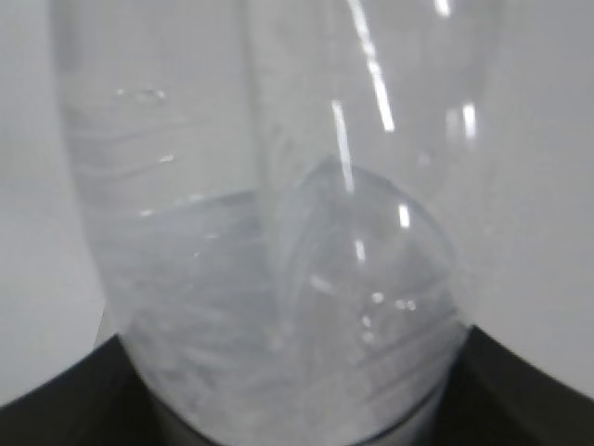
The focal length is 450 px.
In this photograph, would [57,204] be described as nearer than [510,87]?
No

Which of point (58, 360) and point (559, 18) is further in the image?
point (58, 360)

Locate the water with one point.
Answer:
[278,308]

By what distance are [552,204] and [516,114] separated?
72 millimetres

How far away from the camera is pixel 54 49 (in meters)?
0.424

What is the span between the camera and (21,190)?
0.385 meters

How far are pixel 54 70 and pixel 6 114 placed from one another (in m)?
0.077

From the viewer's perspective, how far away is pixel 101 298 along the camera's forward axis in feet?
1.599

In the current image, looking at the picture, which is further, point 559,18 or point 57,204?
point 57,204

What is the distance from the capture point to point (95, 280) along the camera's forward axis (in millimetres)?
479

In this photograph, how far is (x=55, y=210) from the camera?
16.67 inches

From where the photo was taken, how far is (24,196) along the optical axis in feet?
1.270

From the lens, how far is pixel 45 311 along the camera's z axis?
40.7 centimetres

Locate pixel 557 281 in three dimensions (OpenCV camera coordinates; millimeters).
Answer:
(186, 54, 330)

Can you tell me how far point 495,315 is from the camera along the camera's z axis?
1.144 ft

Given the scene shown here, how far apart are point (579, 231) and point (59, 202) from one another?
43.6 cm

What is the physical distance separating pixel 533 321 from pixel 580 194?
0.097 meters

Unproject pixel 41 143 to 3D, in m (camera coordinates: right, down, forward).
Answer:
(-0.230, -0.056, 0.409)
